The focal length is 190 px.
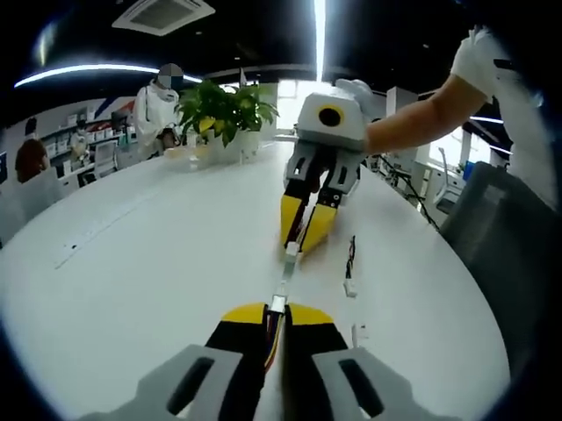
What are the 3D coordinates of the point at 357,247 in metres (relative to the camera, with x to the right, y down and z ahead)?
(0.096, 0.036, 0.209)

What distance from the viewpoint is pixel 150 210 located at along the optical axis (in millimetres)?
278

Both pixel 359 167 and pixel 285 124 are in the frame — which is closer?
pixel 359 167

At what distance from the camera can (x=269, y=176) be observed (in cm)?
46.7

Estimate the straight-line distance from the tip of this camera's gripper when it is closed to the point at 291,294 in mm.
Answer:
30

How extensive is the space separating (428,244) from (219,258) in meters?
0.290

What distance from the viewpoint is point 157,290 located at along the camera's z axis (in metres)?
0.134

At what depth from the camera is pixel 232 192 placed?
0.357 m

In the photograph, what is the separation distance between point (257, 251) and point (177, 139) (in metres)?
1.212

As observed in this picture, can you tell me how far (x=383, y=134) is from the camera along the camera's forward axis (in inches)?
9.79

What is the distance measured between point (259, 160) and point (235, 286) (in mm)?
600

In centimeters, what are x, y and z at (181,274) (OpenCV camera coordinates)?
(-9.4, 5.5, 15.6)

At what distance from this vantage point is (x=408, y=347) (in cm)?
8.8

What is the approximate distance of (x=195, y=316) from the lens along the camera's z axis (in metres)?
0.119

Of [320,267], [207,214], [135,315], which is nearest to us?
[135,315]

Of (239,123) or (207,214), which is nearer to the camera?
(207,214)

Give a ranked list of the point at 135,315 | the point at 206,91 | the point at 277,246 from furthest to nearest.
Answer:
the point at 206,91
the point at 277,246
the point at 135,315

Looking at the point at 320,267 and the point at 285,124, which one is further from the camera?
the point at 285,124

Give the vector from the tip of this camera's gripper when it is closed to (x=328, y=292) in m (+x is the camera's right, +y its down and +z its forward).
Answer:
(0.046, 0.015, 0.025)

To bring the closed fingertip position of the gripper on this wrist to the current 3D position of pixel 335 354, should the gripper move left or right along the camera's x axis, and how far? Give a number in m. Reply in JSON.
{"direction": "right", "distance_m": 0.026}

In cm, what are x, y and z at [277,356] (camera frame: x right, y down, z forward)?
(-0.1, 8.4, 9.0)

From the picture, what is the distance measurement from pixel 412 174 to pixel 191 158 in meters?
3.580

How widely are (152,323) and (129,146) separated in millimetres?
2972

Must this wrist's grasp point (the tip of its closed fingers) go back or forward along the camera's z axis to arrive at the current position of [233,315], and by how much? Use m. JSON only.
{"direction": "back", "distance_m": 0.032}

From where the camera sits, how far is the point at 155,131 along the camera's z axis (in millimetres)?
963

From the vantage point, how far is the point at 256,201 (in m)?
0.324

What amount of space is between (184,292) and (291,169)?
0.164 meters
